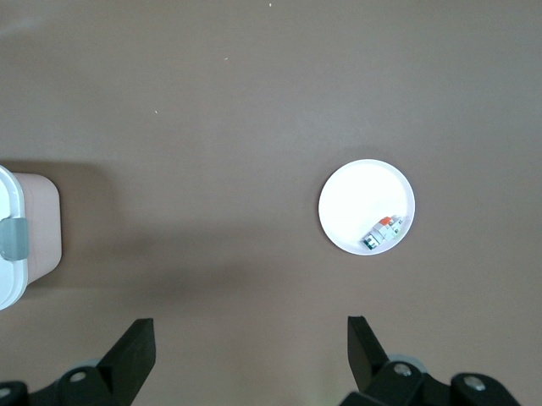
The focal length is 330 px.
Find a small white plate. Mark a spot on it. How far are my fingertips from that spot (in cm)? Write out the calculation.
Where the fingertips would meet: pixel (251, 323), depth ≈ 16.4 cm
Small white plate: pixel (367, 190), depth ≈ 63.3 cm
Ahead = object depth − fingertip depth = 63.3 − 16.4 = 46.9 cm
Right of the fingertips ≈ 19.4 cm
Down from the fingertips ≈ -8.6 cm
Distance = √(ahead² + right² + down²) = √(46.9² + 19.4² + (-8.6)²) = 51.5 cm
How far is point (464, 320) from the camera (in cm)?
66.4
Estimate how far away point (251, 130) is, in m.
0.630
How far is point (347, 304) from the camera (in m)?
0.662
